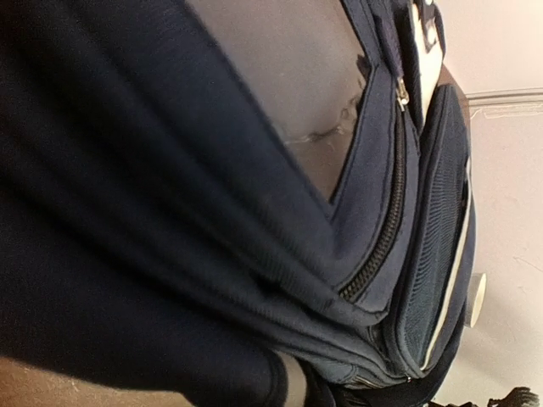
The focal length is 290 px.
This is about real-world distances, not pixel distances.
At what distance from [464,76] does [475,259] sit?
0.46m

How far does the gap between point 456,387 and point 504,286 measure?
1.032ft

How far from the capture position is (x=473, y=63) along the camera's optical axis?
17.88 inches

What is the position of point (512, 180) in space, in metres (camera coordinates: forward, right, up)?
(0.553, 0.594, 0.081)

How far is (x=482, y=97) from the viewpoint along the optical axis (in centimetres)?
58.5

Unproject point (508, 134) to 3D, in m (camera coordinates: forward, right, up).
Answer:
(0.559, 0.600, 0.202)

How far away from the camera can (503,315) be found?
539mm

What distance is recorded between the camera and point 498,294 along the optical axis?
0.56 meters

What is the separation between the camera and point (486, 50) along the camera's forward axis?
1.308 feet

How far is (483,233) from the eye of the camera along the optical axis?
23.97 inches

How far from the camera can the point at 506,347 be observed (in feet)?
1.69

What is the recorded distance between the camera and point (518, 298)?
51.6 centimetres

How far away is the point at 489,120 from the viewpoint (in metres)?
0.60

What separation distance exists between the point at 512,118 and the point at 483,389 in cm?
73.2

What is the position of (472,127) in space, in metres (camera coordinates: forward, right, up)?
(0.638, 0.531, 0.232)
